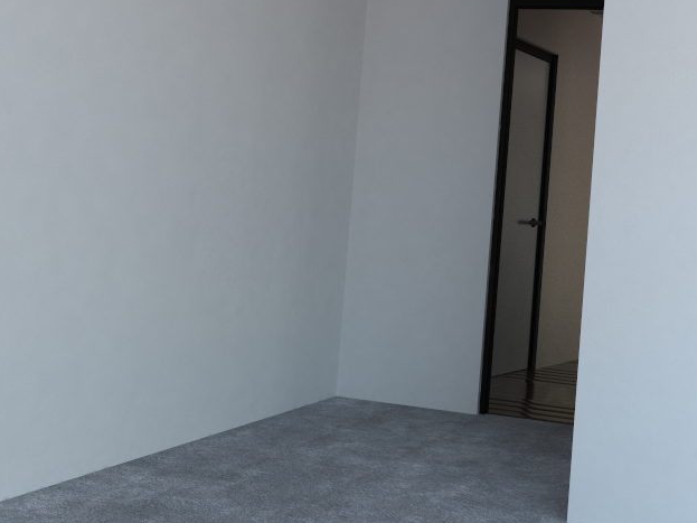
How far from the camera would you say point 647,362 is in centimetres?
301

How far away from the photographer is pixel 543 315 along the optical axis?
6485 millimetres

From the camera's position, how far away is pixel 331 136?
4899mm

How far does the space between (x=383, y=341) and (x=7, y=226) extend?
2.31 meters

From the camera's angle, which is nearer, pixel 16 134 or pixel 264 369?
pixel 16 134

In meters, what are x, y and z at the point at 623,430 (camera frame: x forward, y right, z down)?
(3.05, 0.86, 0.54)

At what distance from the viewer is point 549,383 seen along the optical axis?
5902mm

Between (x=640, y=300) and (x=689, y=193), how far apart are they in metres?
0.37

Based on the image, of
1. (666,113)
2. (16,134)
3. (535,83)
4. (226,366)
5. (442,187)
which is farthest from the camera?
(535,83)

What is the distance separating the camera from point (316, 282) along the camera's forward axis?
4.90 metres

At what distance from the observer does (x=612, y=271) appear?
3072 millimetres

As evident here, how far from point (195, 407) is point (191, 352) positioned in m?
0.23

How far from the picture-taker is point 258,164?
14.3 feet

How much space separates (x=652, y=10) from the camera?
2986mm

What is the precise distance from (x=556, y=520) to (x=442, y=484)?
52 cm

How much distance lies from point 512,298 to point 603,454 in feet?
10.3

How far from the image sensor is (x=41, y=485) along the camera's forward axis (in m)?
3.42

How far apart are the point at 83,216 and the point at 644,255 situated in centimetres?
184

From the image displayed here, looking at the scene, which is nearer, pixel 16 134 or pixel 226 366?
pixel 16 134

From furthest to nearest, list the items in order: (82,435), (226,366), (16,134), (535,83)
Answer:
(535,83) > (226,366) > (82,435) > (16,134)

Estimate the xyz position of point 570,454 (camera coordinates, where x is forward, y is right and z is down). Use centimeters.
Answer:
(411, 92, 81)

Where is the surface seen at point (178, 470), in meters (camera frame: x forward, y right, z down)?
(3.67, -0.58, 0.73)

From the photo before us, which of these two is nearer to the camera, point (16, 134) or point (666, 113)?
point (666, 113)
